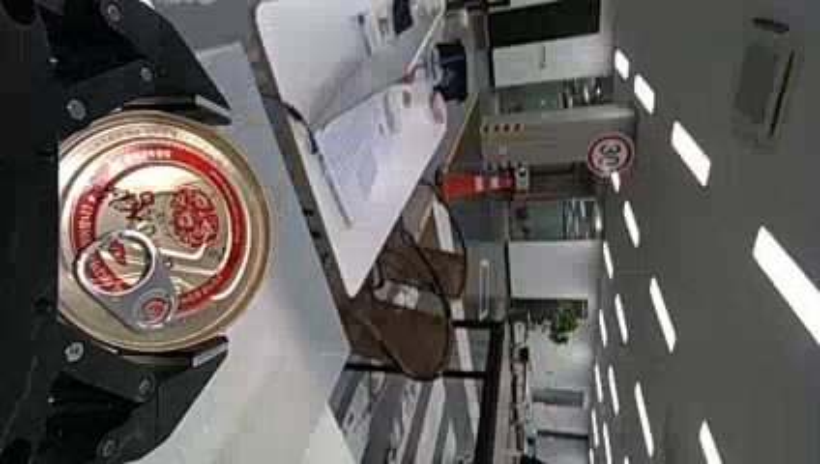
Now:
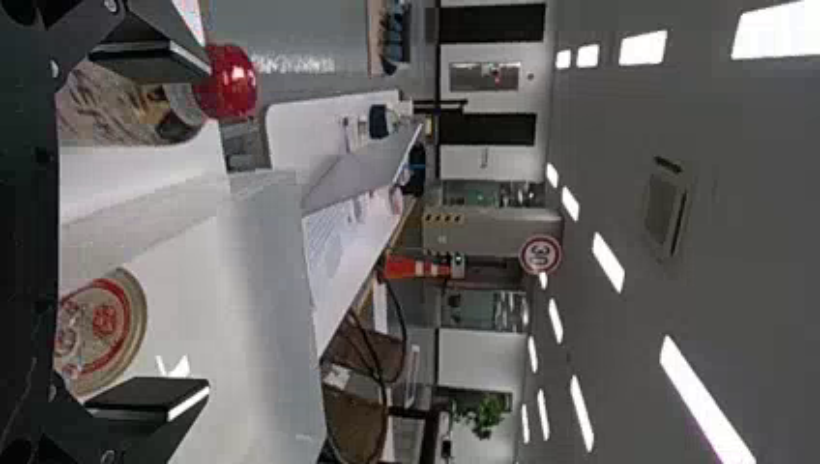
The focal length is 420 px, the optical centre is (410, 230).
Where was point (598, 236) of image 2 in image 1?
[678, 126]
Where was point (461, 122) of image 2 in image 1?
[512, 19]
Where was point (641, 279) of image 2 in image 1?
[730, 168]
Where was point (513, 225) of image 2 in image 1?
[578, 125]
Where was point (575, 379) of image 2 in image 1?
[654, 281]
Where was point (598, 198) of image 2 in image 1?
[678, 82]
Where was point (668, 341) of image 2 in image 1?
[763, 233]
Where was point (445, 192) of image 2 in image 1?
[502, 101]
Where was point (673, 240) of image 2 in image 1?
[773, 117]
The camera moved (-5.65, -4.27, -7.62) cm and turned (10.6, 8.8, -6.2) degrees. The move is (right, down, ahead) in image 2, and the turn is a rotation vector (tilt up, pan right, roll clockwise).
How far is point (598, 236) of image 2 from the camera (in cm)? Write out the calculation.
Match in image 1: (678, 126)
Lens distortion: small
Without the rotation = (678, 126) rotated by (-10.6, -8.8, 6.2) degrees = (595, 234)
Parallax in x = 595 − 598 = -3 px, too small to triangulate
Depth by eye ≈ 568.0 cm
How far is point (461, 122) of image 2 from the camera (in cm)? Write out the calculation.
Match in image 1: (512, 19)
Lens distortion: small
Without the rotation = (512, 19) rotated by (-10.6, -8.8, 6.2) degrees = (457, 121)
Parallax in x = 457 − 461 = -4 px, too small to triangulate
Depth by eye ≈ 1048.8 cm
